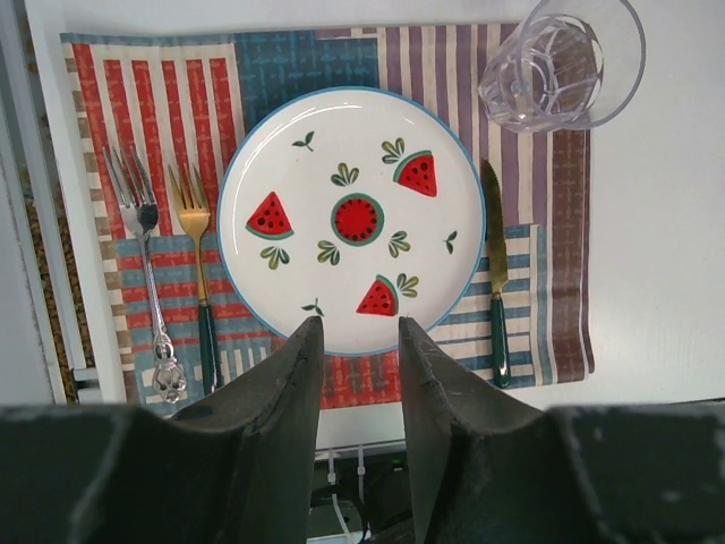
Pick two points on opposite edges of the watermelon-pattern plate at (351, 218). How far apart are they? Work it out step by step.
True size ≈ 20.5 cm
Edges: (226, 174), (477, 266)
Size in pixels = sqrt((477 - 226)^2 + (266 - 174)^2) = 267 px
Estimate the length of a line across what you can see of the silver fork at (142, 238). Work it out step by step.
True size ≈ 19.9 cm
Edges: (124, 151), (177, 399)
Size in pixels = sqrt((177 - 124)^2 + (399 - 151)^2) = 254 px
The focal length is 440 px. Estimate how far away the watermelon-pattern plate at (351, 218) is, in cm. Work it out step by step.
Distance from the camera = focal length * true size / size in pixels = 440 * 20.5 / 267 = 33.8 cm
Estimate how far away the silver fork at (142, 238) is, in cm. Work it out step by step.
Distance from the camera = focal length * true size / size in pixels = 440 * 19.9 / 254 = 34.5 cm
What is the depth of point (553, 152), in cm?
36.5
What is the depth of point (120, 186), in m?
0.324
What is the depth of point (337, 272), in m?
0.356
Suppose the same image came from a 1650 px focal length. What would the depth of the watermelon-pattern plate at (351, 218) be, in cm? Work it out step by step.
Distance from the camera = focal length * true size / size in pixels = 1650 * 20.5 / 267 = 126.7 cm
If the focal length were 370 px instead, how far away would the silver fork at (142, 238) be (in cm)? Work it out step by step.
Distance from the camera = focal length * true size / size in pixels = 370 * 19.9 / 254 = 29.0 cm
